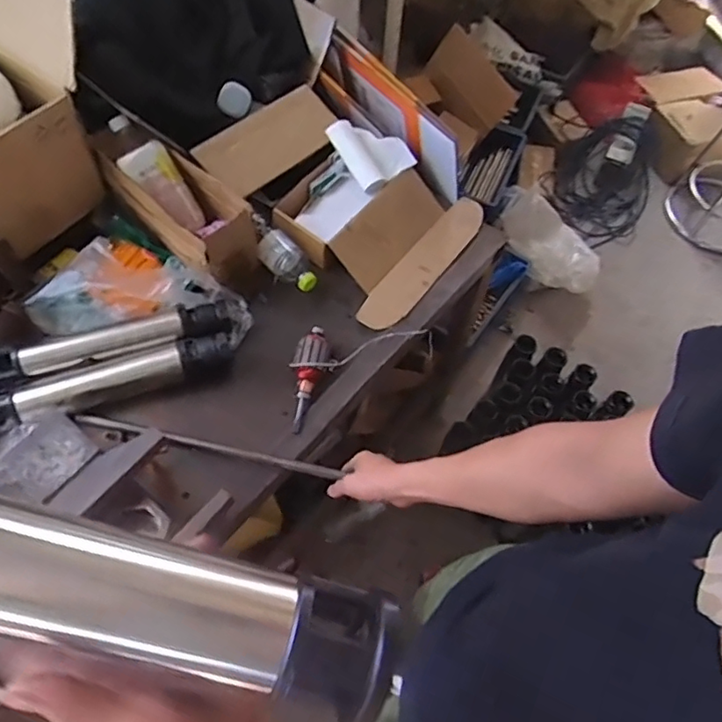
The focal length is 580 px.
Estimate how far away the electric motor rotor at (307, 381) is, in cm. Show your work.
Opposite edges: (324, 333), (292, 428)
Real span ~ 15.9 cm
Span in pixels = sqrt((324 - 292)**2 + (428 - 333)**2) = 100 px
Depth = focal length * real span / span in pixels = 580 * 15.9 / 100 = 92.2 cm
